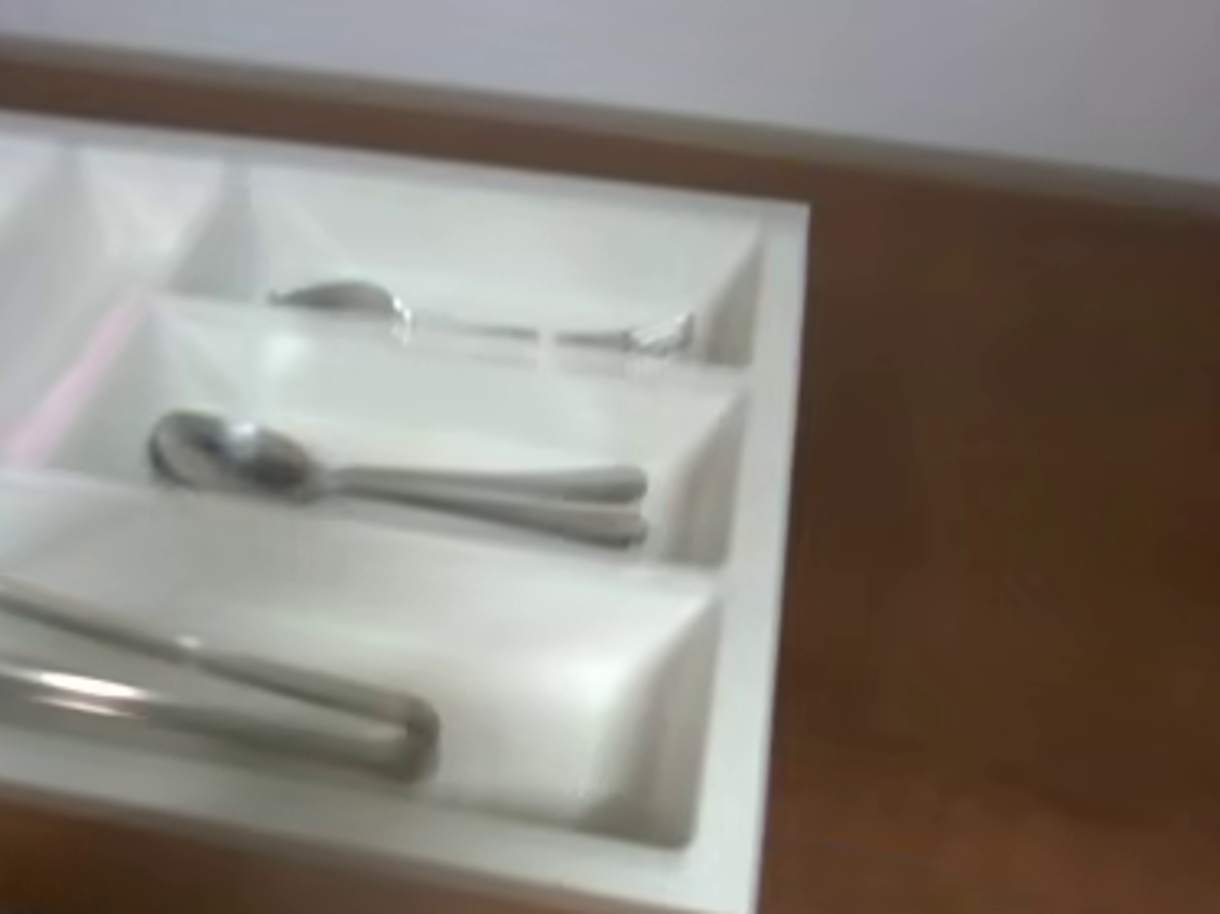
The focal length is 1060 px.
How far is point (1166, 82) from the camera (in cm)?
55.9
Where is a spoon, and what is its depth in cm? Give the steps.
Pixel: (213, 453)
Endpoints: (150, 446), (634, 509)
Apparent span = sqrt((634 - 150)**2 + (509 - 446)**2) = 488 px
Physical span ~ 18.8 cm
Distance = focal length * physical span / apparent span = 1060 * 18.8 / 488 = 40.8 cm
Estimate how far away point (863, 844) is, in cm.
33.7
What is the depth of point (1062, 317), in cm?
51.1
